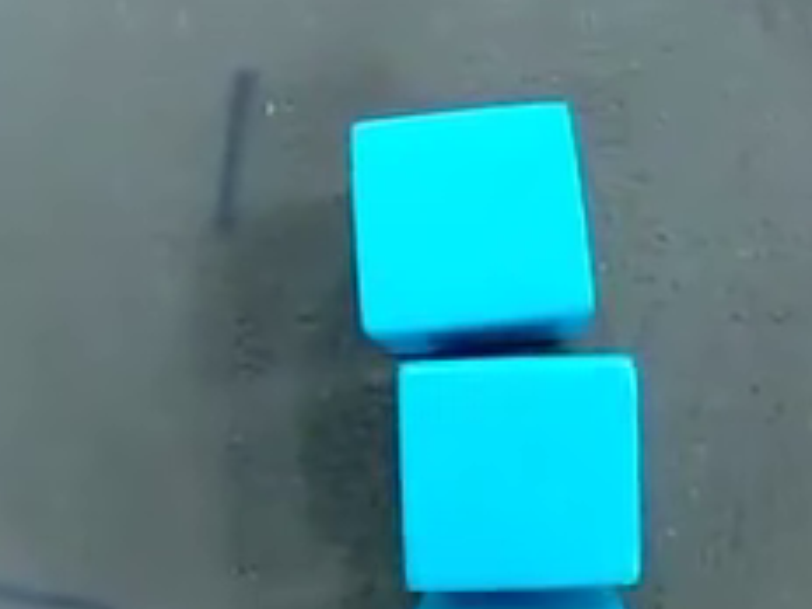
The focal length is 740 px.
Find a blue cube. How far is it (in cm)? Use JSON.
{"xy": [470, 236], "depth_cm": 9.3}
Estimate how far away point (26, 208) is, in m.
0.12
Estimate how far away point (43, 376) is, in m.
0.12
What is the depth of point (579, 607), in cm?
9.6
